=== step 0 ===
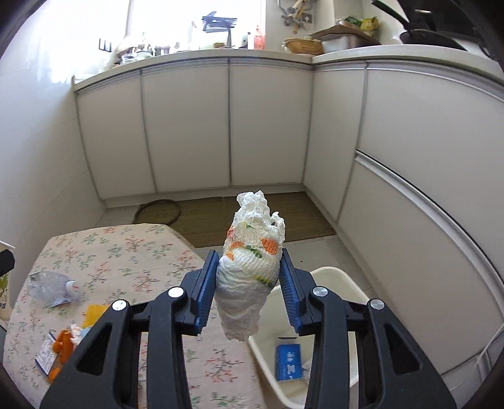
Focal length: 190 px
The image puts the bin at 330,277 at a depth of 35.6cm.
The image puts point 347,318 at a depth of 6.3cm.
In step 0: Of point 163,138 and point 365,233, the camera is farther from point 163,138.
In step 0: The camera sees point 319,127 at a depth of 81.2cm.
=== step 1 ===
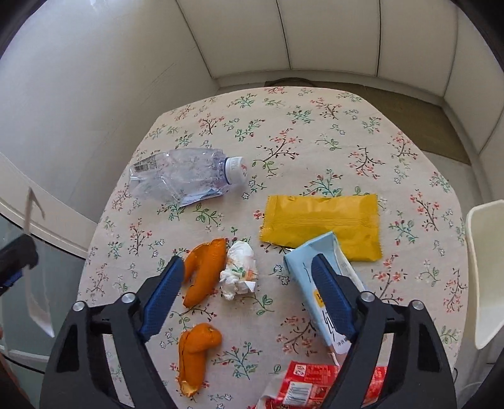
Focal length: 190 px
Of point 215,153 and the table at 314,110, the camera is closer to point 215,153.
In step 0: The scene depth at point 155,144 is 82.9cm.
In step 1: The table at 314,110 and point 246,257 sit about 24.8cm from each other.
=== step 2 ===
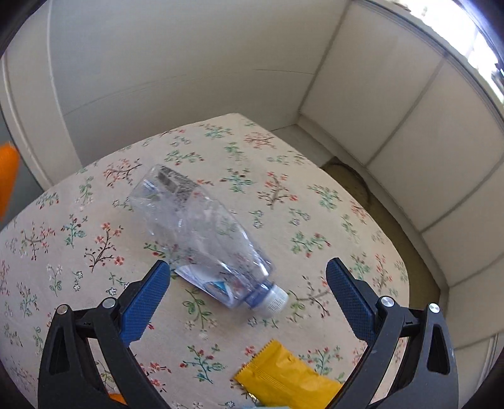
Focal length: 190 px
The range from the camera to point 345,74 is 56.0cm.
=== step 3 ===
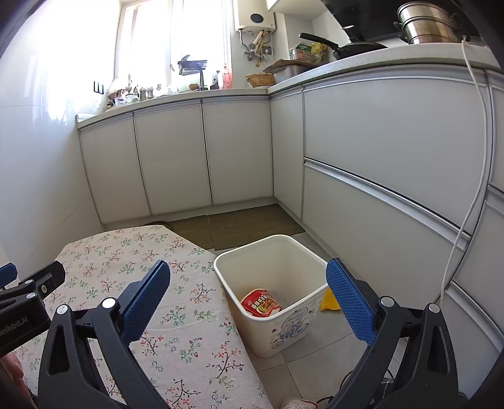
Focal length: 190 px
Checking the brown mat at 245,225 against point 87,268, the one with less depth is point 87,268.
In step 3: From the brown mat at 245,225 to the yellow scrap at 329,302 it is 66.9cm.
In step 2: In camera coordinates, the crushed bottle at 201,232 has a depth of 17.5cm.
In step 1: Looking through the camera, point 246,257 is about 19.0cm away.
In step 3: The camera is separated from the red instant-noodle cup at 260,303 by 48.4cm.
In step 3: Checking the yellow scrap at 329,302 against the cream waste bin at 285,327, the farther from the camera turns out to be the yellow scrap.
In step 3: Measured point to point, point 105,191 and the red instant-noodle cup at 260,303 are 113.0cm apart.
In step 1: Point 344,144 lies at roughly 23.9cm from the camera.
